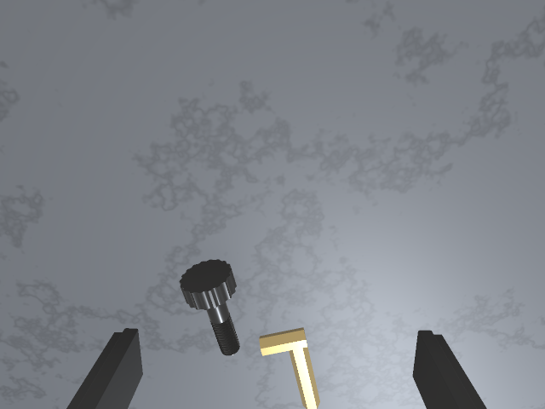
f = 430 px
distance from camera to the point at (255, 218) = 15.5 centimetres
the hex key @ (298, 361) camera distance = 18.0 centimetres
lens-to-bolt @ (212, 292) distance = 14.6 centimetres
distance camera to the point at (425, 92) = 13.7 centimetres
estimated 3D distance, the bolt @ (212, 292) to the point at (32, 164) = 7.2 centimetres
the point at (496, 152) depth = 14.8 centimetres
sensor-to-point at (470, 260) distance = 17.0 centimetres
